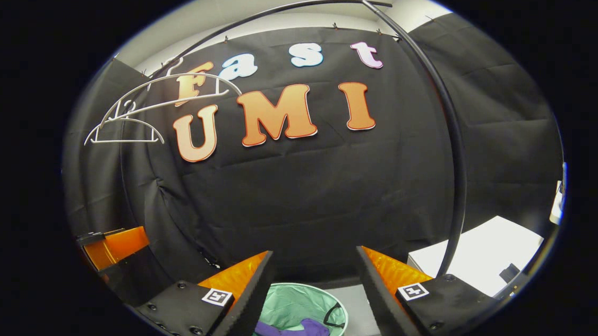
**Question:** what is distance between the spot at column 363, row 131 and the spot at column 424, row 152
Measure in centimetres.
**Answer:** 43cm.

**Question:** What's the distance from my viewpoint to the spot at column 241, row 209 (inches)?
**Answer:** 33in.

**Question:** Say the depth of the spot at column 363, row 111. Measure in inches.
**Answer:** 33in.

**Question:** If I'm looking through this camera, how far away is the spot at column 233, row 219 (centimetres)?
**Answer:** 83cm.

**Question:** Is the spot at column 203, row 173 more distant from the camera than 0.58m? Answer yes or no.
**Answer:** Yes.

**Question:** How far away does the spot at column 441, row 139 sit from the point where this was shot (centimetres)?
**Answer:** 81cm.

